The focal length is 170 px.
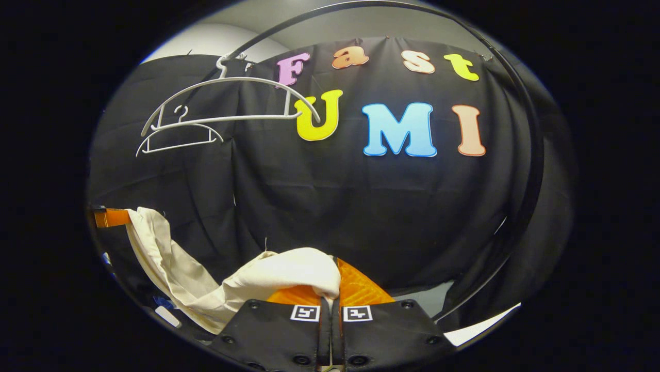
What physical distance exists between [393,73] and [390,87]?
0.112 m

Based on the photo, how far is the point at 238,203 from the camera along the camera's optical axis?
3.423 ft

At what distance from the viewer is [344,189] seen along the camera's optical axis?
814 mm

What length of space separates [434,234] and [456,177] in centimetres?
35.2

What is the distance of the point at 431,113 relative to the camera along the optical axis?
60.1 centimetres

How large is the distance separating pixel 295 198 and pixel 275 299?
848mm

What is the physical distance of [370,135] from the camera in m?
0.724

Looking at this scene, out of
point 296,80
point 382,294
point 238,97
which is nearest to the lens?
point 382,294

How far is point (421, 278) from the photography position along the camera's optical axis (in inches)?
33.14

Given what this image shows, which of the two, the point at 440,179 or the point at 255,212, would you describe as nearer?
the point at 440,179

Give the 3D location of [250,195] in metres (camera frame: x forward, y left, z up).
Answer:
(1.000, 0.542, -0.043)

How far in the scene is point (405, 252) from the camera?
2.603 feet

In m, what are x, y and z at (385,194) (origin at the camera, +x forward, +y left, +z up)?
(0.756, -0.257, -0.023)

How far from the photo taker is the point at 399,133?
0.679 metres

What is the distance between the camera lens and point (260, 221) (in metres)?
1.005

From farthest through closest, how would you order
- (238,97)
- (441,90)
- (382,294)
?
(238,97) → (441,90) → (382,294)

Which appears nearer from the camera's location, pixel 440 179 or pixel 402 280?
pixel 440 179

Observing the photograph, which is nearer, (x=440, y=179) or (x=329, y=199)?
(x=440, y=179)

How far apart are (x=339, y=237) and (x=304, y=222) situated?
0.719 ft

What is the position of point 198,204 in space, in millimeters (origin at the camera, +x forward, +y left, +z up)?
(780, 842, -103)

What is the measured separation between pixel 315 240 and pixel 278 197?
0.363 meters

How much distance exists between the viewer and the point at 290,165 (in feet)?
2.897

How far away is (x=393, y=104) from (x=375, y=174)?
40.5 cm
